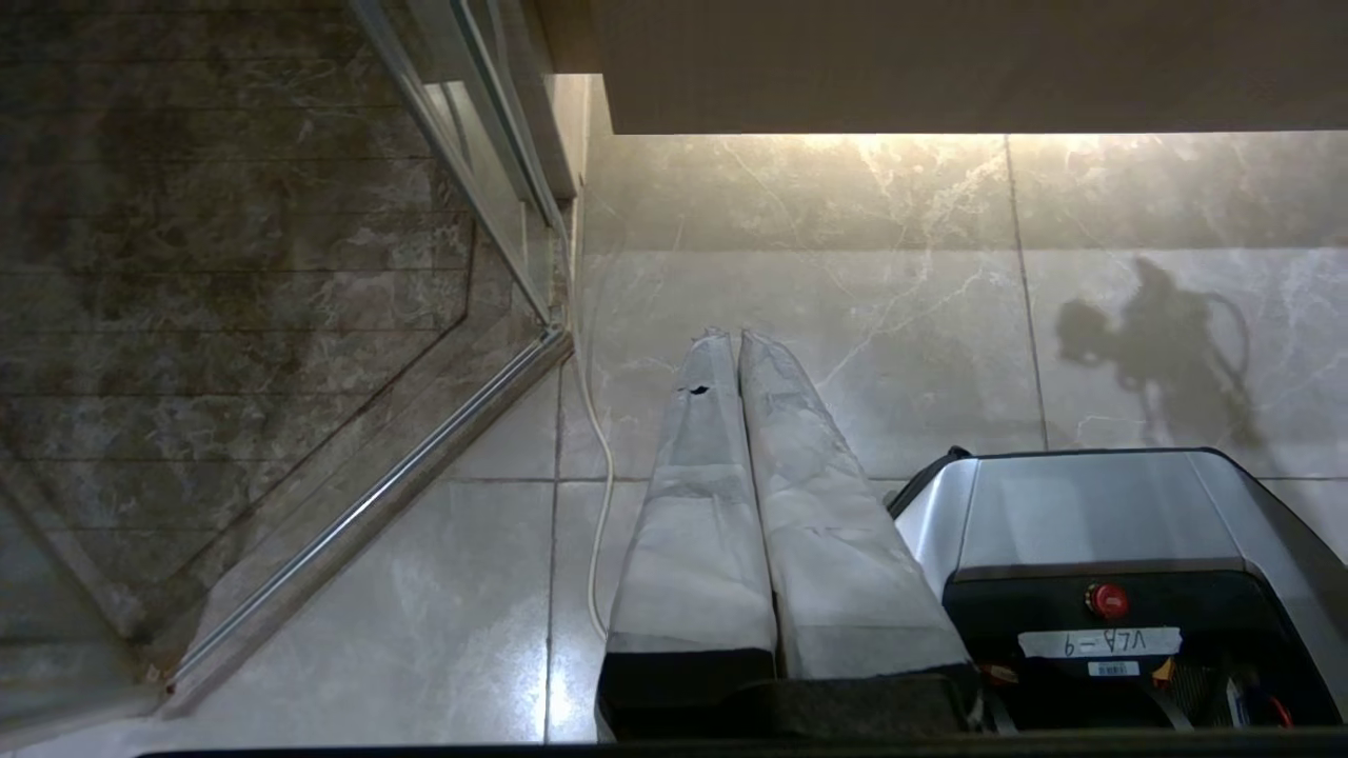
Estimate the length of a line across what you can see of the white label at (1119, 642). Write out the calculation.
True size ≈ 12.6 cm
Opposite edges: (1021, 646), (1181, 640)
Size in the image = √((1181 − 1021)² + (646 − 640)²) = 160 px
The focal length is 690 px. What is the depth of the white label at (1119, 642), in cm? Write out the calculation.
Distance from the camera = focal length × true size ÷ size in the image = 690 × 12.6 ÷ 160 = 54.3 cm
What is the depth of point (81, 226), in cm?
87.7
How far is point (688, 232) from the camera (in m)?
0.888
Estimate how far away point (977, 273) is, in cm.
86.8
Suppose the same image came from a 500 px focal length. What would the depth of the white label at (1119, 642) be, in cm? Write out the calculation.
Distance from the camera = focal length × true size ÷ size in the image = 500 × 12.6 ÷ 160 = 39.4 cm
